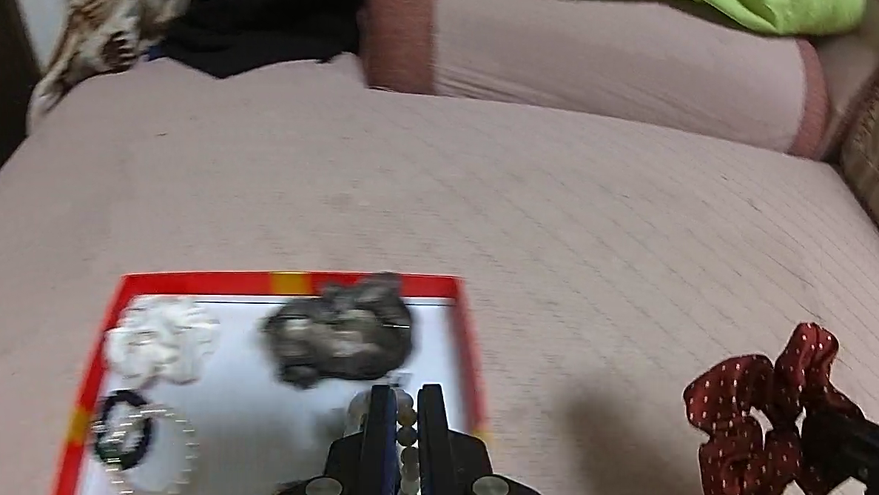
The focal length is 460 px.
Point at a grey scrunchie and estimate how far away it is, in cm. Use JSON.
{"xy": [341, 330], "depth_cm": 24.2}
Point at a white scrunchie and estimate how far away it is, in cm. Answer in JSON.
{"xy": [160, 345], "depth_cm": 25.1}
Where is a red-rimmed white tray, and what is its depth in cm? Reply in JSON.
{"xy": [470, 349], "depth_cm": 29.3}
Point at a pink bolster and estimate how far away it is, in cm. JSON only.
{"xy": [596, 30], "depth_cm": 50.9}
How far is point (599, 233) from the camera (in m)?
0.41
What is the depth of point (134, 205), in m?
0.41
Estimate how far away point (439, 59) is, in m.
0.56
